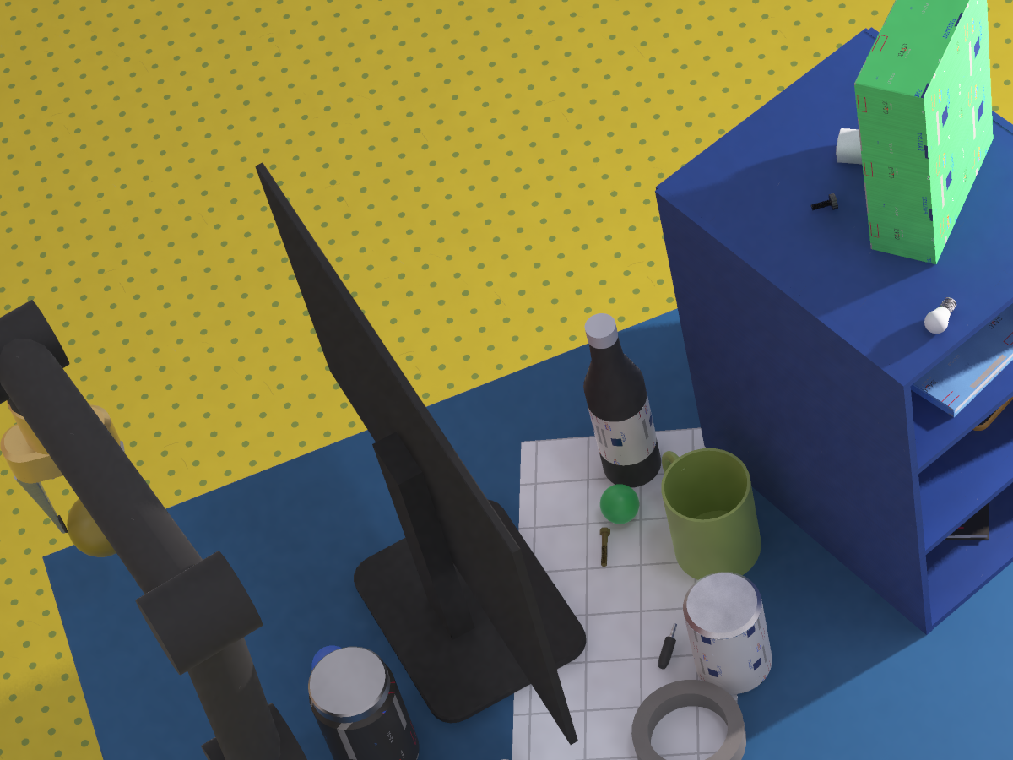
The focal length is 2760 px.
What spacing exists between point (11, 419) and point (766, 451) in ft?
5.891

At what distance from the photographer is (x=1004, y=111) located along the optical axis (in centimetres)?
420.1

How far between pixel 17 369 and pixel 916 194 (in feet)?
2.608

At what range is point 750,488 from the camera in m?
2.647

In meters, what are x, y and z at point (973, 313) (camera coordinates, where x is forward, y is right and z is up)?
(2.358, 0.400, 0.057)

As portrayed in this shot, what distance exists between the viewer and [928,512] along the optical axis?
255.8cm

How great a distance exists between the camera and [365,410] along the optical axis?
269.5 cm

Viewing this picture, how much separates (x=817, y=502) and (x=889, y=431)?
26.1 centimetres

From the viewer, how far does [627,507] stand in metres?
2.749

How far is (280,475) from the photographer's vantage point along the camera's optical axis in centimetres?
288.6

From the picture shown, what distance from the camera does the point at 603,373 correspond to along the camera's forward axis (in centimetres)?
267.2

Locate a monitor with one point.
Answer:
(436, 527)

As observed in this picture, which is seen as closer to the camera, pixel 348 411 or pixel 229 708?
pixel 229 708

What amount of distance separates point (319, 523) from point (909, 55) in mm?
886

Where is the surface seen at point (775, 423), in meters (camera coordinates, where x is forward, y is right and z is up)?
(2.617, 0.255, -0.041)

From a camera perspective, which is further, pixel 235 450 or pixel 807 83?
pixel 235 450

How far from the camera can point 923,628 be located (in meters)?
2.635

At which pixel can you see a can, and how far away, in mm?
(728, 632), 2551 mm

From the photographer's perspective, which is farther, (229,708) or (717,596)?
(717,596)
